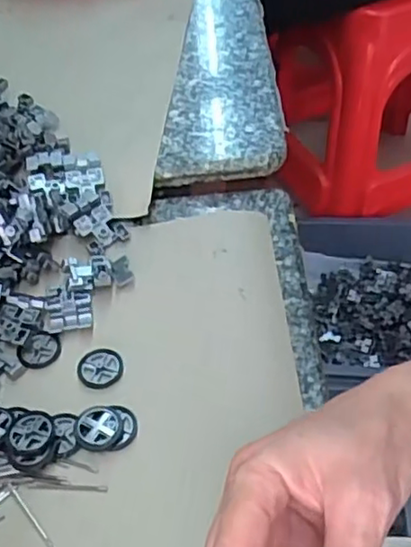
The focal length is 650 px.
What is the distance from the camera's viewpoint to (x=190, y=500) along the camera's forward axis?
33.2 cm

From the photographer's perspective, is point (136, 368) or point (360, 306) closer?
point (136, 368)

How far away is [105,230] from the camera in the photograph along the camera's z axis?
471 millimetres

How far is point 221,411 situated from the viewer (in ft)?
1.213

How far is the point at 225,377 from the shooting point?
38.6 cm

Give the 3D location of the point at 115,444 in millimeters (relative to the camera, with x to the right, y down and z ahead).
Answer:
(-50, 95, 357)

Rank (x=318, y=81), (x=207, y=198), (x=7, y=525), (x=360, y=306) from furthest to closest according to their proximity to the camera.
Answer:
1. (x=318, y=81)
2. (x=360, y=306)
3. (x=207, y=198)
4. (x=7, y=525)

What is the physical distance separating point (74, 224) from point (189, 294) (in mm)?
104

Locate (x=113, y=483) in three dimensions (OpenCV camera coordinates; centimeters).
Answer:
(-5.0, 11.4, 34.4)

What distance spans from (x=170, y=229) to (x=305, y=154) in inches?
35.20

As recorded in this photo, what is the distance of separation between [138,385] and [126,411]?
2.1 centimetres

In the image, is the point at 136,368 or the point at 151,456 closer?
the point at 151,456

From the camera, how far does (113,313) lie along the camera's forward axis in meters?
0.424

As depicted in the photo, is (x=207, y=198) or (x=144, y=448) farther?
(x=207, y=198)

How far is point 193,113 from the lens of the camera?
0.545m

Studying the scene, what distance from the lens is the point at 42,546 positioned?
32.2cm

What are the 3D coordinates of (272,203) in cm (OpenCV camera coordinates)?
(4.9, -5.1, 49.1)

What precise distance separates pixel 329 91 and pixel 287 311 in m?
1.208

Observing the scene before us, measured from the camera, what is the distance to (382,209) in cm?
139.4

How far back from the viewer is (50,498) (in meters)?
0.339

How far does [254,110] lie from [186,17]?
7.61 inches

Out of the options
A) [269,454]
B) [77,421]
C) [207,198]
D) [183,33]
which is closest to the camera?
[269,454]

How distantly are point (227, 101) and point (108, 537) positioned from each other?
36.4 centimetres
